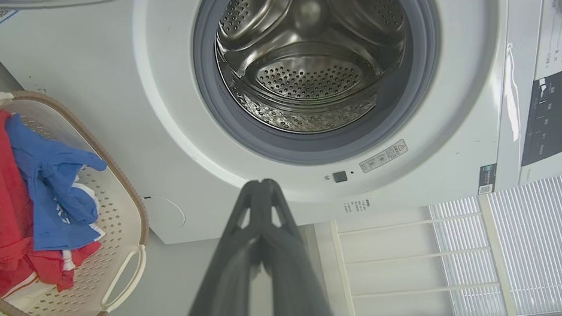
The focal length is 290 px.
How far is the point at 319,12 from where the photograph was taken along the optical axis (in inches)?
28.75

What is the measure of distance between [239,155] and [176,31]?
0.22 metres

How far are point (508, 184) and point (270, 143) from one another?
0.41 meters

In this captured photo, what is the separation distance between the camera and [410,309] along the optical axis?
1760mm

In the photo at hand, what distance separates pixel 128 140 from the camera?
1.676 feet

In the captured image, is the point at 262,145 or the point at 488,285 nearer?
the point at 262,145

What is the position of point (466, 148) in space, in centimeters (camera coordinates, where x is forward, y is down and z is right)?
(46.0, -1.5, 28.7)

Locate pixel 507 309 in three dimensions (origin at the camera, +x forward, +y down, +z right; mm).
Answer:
(1531, 813, 1211)

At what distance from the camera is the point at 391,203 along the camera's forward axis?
21.36 inches

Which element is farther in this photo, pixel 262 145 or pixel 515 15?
pixel 262 145

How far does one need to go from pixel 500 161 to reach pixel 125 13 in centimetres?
59.6

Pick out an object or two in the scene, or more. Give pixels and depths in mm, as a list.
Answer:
- white rack (419, 296): 1754 mm
- machine (431, 158): 475 mm

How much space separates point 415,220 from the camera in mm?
1837

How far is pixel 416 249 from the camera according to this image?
1.81 metres

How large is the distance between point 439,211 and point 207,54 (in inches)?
68.84

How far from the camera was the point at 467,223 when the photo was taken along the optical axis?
1.70 meters

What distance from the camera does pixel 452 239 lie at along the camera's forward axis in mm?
1719

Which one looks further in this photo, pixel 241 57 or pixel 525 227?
pixel 525 227
